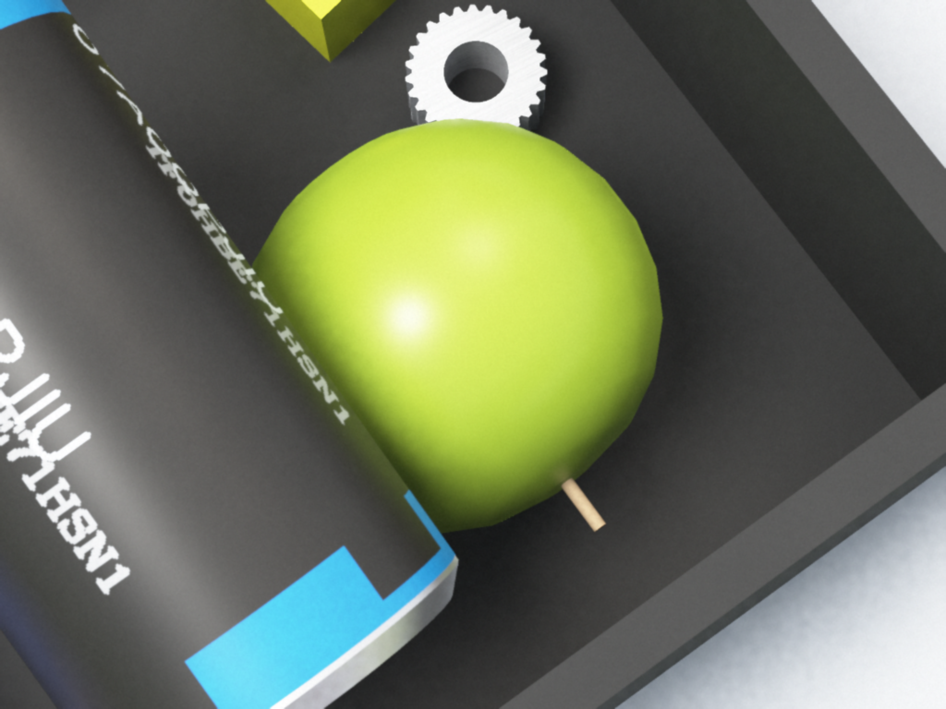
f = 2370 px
the gear seen at (477, 50) compared to pixel (501, 449), nearer: pixel (501, 449)
depth to pixel (818, 374) (centimetres): 47
dist pixel (786, 547) to the gear seen at (477, 50) (centimetres): 13
distance from camera to pixel (839, 354) (centimetres): 47
